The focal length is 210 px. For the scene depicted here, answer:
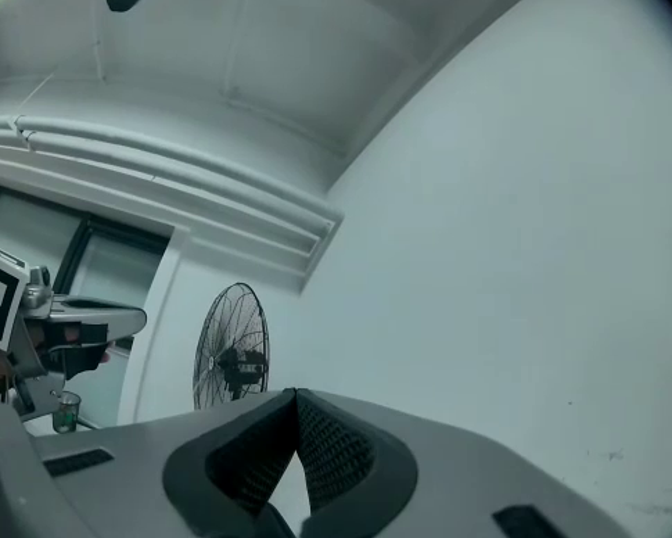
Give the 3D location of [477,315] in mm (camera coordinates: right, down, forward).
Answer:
(354, 107, 479)

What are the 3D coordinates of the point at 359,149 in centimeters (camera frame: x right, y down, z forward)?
(25.0, -114.3, 191.2)

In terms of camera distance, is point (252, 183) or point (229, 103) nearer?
point (252, 183)

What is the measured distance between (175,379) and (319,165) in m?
2.148

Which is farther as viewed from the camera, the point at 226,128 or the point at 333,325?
the point at 226,128

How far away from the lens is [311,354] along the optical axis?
44.10 inches

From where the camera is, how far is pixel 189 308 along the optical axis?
117.1cm

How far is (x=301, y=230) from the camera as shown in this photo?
1.594 m

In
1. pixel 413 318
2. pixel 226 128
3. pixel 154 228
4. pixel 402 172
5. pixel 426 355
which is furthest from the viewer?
pixel 226 128

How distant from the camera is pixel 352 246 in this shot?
1.170 meters

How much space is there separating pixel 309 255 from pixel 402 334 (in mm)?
1212

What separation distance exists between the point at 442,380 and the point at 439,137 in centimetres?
90.4

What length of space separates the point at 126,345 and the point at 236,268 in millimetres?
1046

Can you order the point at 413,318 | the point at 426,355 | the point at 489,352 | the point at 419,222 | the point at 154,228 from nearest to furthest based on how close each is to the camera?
the point at 489,352 → the point at 426,355 → the point at 413,318 → the point at 419,222 → the point at 154,228

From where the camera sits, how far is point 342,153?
7.071ft

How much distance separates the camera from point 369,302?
0.872 meters

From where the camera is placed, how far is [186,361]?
41.79 inches

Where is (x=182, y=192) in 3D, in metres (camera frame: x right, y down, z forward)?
(-1.056, -0.576, 1.206)

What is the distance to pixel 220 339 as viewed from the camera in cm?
84.8

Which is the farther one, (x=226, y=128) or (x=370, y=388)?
(x=226, y=128)

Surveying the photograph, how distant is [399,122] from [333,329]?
49.19 inches

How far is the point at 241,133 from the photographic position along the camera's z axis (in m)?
1.634

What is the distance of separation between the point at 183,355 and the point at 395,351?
1.279 meters
